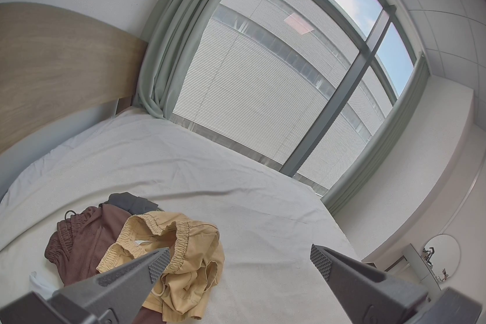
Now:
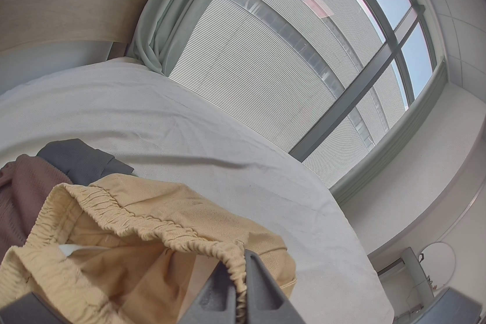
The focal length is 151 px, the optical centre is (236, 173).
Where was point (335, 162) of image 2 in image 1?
[324, 172]
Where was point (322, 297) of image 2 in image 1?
[287, 284]
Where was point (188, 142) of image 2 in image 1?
[187, 181]
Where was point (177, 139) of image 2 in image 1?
[180, 180]
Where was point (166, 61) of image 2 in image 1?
[166, 107]
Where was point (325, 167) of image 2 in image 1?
[316, 178]
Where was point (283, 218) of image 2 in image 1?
[258, 227]
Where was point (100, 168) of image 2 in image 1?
[143, 207]
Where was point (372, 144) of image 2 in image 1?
[360, 150]
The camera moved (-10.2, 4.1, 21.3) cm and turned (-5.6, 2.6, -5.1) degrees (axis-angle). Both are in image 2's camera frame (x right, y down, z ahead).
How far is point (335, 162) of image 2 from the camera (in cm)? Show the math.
In image 1: (324, 172)
Lens distortion: too large to triangulate
Estimated depth: about 148.0 cm
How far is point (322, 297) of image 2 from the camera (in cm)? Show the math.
In image 1: (287, 284)
Lens distortion: too large to triangulate
Estimated depth: about 29.8 cm
